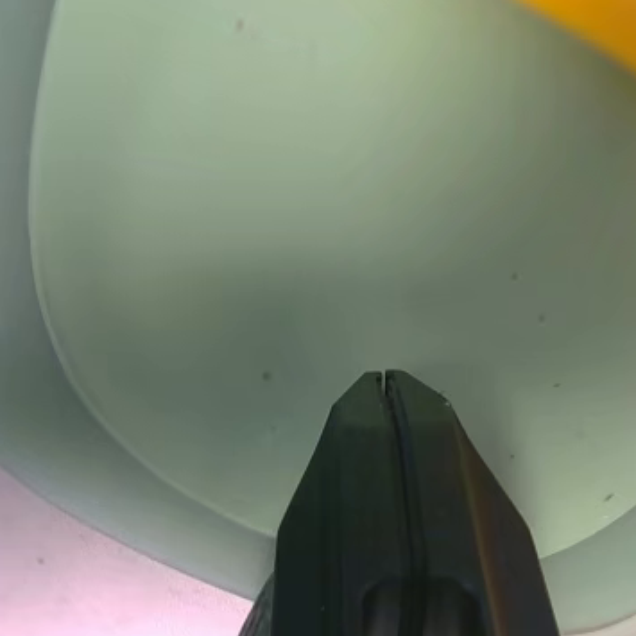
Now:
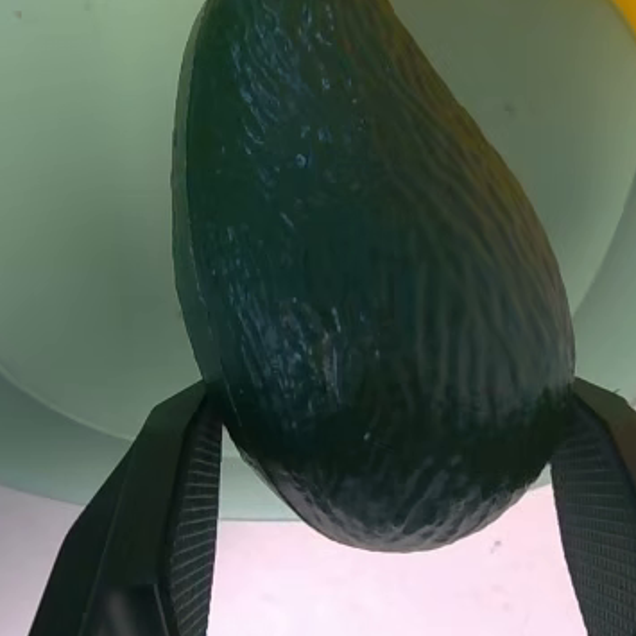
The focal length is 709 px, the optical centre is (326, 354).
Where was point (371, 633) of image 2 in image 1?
out of view
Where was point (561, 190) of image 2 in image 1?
out of view
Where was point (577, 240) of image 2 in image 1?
out of view
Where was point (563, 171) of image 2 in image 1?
out of view
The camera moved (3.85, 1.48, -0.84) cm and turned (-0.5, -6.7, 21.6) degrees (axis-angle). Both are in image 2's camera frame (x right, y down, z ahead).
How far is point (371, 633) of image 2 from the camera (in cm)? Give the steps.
Match in image 1: out of view, so can't triangulate
Estimated depth ≈ 18.5 cm
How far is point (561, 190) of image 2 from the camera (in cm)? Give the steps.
Match in image 1: out of view, so can't triangulate
Estimated depth ≈ 16.1 cm
